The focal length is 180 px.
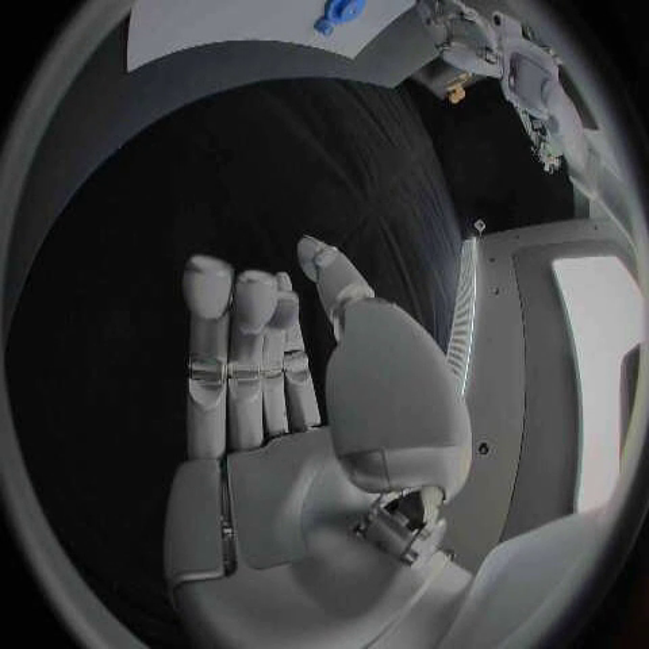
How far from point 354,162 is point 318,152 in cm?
27.5

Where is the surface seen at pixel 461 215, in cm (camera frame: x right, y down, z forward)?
(242.0, -149.0, 233.7)

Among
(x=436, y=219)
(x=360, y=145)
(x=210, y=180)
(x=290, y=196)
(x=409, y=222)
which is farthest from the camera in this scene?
(x=436, y=219)

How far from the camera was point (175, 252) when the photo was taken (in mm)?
367

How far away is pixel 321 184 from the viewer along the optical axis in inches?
28.35

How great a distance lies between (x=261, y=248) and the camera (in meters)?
0.560

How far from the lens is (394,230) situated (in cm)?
107.3

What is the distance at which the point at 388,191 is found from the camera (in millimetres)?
1063

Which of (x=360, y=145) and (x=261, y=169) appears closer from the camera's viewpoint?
(x=261, y=169)

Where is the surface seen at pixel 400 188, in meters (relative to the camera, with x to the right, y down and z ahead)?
(0.627, -0.840, 1.177)

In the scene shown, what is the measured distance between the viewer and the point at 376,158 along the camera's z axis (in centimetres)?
100.7

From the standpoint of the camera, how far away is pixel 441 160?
82.10 inches

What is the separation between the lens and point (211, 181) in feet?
1.432

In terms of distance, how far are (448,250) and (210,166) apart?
2.334 metres

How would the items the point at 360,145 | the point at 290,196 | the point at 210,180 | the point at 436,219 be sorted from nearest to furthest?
the point at 210,180
the point at 290,196
the point at 360,145
the point at 436,219

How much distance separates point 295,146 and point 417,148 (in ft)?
5.849

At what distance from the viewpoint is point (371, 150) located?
97.4 cm

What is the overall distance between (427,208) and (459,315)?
1023mm

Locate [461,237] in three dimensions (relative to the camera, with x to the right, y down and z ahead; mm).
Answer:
(2377, -1174, 2373)

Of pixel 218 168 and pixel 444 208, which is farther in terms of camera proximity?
pixel 444 208

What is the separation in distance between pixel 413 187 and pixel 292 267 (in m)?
1.407

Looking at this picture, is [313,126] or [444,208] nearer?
[313,126]

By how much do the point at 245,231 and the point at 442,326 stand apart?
69.32 inches
